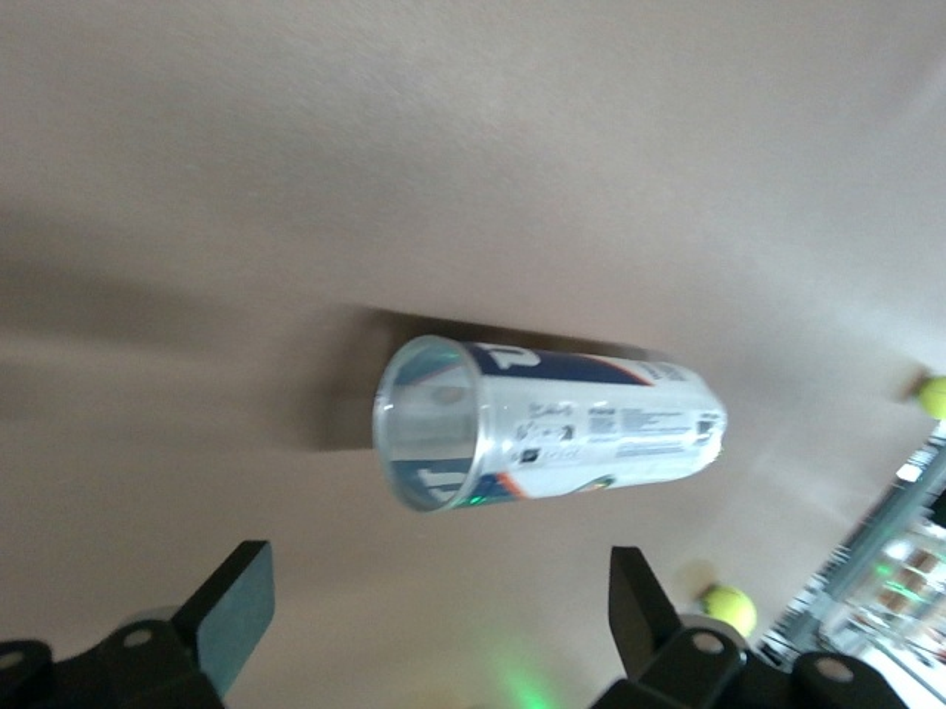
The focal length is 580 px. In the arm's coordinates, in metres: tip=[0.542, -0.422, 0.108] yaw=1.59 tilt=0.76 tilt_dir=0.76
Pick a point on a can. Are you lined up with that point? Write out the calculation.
Can: at (481, 424)
Where the gripper would land if it went straight down: (306, 376)
Offset right in the picture: about 0.049 m
Offset up in the picture: about -0.006 m
Picture right, in the arm's axes = (cos(yaw), sin(yaw)) = (cos(1.59), sin(1.59)) = (-0.019, 1.000)
Picture up, in the arm's axes = (-sin(yaw), cos(yaw)) = (-1.000, -0.019)
Move = offset right * picture right + offset up * picture up = 0.049 * (-0.019, 1.000) + (-0.006) * (-1.000, -0.019) = (0.005, 0.049) m
New position = tip + move = (0.542, -0.422) + (0.005, 0.049) = (0.547, -0.373) m
Length of the move = sqrt(0.005^2 + 0.049^2) = 0.049 m
Lined up (within 0.02 m)? 0.049 >= 0.02, so no
